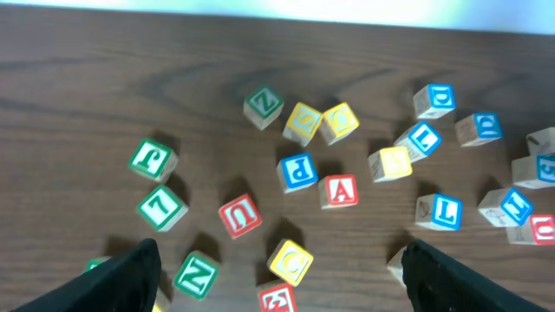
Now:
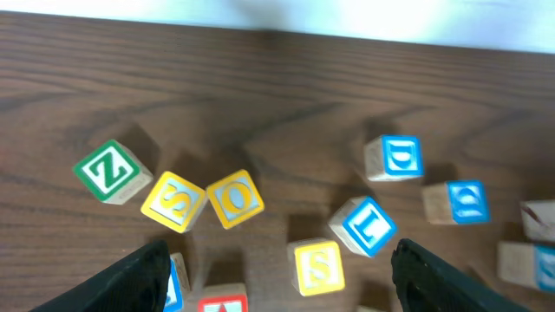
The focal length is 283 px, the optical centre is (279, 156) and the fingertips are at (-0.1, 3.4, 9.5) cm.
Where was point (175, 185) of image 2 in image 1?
[304, 110]
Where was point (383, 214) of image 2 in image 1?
[434, 131]
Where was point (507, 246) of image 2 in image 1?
[517, 160]
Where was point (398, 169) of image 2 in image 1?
[440, 104]
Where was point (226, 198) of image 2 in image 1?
[336, 119]
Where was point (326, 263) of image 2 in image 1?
[400, 159]
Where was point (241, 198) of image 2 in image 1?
[344, 119]
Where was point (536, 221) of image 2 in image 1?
[536, 144]
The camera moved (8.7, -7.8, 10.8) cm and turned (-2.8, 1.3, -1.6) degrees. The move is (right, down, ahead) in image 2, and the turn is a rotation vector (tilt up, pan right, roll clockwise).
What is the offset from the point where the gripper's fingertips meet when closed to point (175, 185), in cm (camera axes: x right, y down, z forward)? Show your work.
In image 1: (304, 110)
Lens distortion: small
Without the rotation = (304, 110) rotated by (2.8, -1.3, 1.6) degrees = (299, 96)
Disparity in x = 299 - 175 = 124 px
Pixels from centre = 299 - 279 = 20 px
Depth = (focal length * move right - pixels from centre * move ahead) / disparity = (283 * 8.7 - 20 * 10.8) / 124 = (2462.1 - 216) / 124 = 2246.1 / 124 = 18.1 cm
Right of the camera = (x - centre x) * depth / focal length = (175 - 279) * 18.1 / 283 = -6.7 cm
Down from the camera = (y - centre y) * depth / focal length = (185 - 156) * 18.1 / 283 = 1.9 cm
Offset = (right, down, depth) - fingertips = (-6.7, 1.9, 18.1) - (-0.1, 3.4, 9.5) = (-6.6, -1.5, 8.6) cm
Between the fingers? no
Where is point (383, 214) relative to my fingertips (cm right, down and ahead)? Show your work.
In image 1: (434, 131)
Lens distortion: small
Without the rotation = (434, 131) rotated by (2.8, -1.3, 1.6) degrees = (427, 122)
Disparity in y = 122 - 214 = -92 px
Pixels from centre = 122 - 156 = -34 px
Depth = (focal length * move down - pixels from centre * move ahead) / disparity = (283 * (-7.8) - (-34) * 10.8) / (-92) = (-2207.4 - (-367.2)) / (-92) = -1840.2 / (-92) = 20.0 cm
Right of the camera = (x - centre x) * depth / focal length = (383 - 279) * 20.0 / 283 = 7.3 cm
Down from the camera = (y - centre y) * depth / focal length = (214 - 156) * 20.0 / 283 = 4.1 cm
Offset = (right, down, depth) - fingertips = (7.3, 4.1, 20.0) - (-0.1, 3.4, 9.5) = (7.4, 0.7, 10.5) cm
Between the fingers? no
